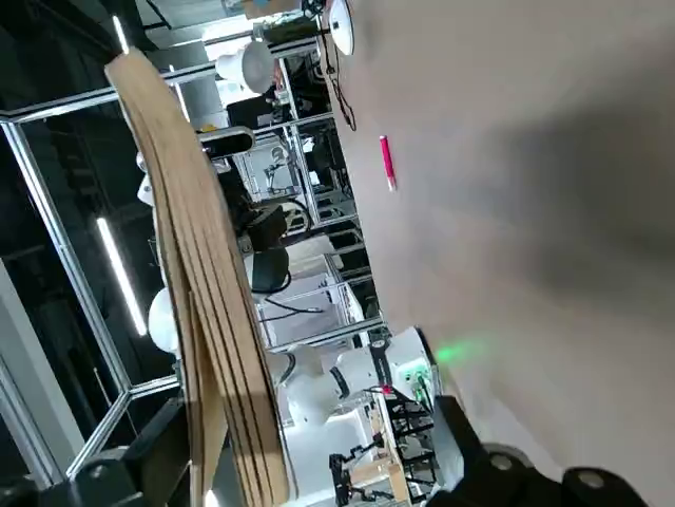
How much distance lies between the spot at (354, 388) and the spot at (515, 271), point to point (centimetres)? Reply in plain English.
The Euclidean distance from the spot at (354, 388) to the spot at (515, 271) measures 65.6 centimetres.
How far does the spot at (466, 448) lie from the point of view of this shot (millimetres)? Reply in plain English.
The spot at (466, 448) lies at roughly 104 millimetres from the camera.
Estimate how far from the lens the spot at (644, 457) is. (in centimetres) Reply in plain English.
Along the camera's viewing axis, the spot at (644, 457) is 36.5 centimetres out.
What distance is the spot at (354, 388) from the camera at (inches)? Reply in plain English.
The distance between the lens and the spot at (354, 388) is 41.4 inches.
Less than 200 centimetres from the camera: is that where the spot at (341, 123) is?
yep
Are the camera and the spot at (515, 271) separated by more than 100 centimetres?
nope
